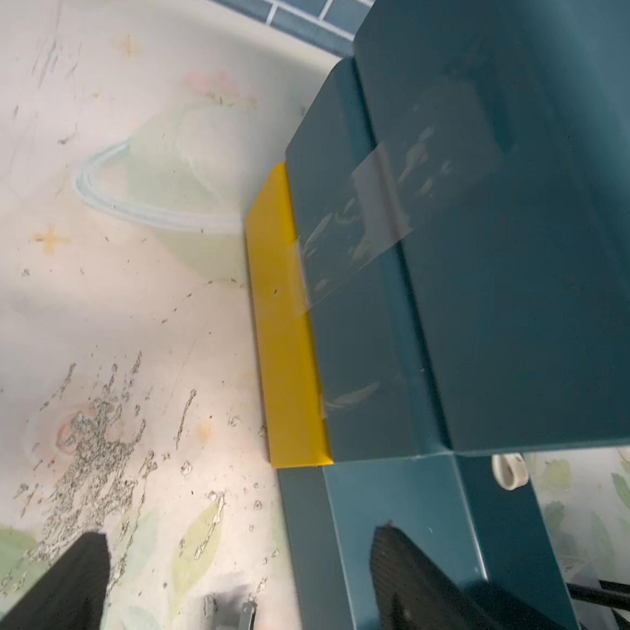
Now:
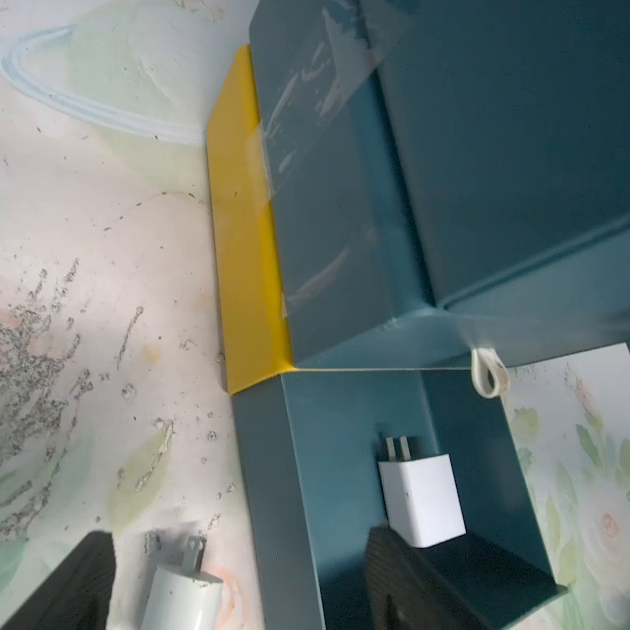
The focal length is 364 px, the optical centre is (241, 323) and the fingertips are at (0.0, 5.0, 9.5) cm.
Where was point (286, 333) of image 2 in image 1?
[324, 432]
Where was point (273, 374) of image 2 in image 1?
[314, 464]
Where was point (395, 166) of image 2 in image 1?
[417, 327]
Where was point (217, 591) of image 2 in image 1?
out of view
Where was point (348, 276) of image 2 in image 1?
[378, 404]
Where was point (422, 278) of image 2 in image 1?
[441, 429]
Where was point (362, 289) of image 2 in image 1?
[391, 421]
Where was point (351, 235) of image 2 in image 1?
[380, 372]
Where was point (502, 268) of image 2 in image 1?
[510, 444]
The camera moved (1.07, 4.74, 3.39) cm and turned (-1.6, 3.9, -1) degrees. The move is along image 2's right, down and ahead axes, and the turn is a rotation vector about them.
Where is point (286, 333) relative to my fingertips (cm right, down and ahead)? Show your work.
In image 1: (324, 432)
Lens distortion: small, but non-square pixels can throw off triangulation
Depth by eye: about 17.7 cm
Right of the camera = (x - centre x) * depth / focal length = (286 - 241) * 17.7 / 364 = 2.2 cm
Down from the camera = (y - centre y) * depth / focal length = (333 - 323) * 17.7 / 364 = 0.5 cm
From the fingertips = (right, down, depth) - fingertips = (2.2, 0.5, 17.7) - (0.0, 5.0, 9.5) = (2.2, -4.5, 8.2) cm
Between the fingers? no
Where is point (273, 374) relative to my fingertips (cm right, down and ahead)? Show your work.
In image 1: (314, 464)
Lens distortion: small, but non-square pixels can throw off triangulation
Depth by eye: about 18.2 cm
Right of the camera = (x - centre x) * depth / focal length = (273 - 241) * 18.2 / 364 = 1.6 cm
Down from the camera = (y - centre y) * depth / focal length = (374 - 323) * 18.2 / 364 = 2.5 cm
From the fingertips = (right, down, depth) - fingertips = (1.6, 2.5, 18.2) - (0.0, 5.0, 9.5) = (1.6, -2.5, 8.7) cm
Between the fingers? no
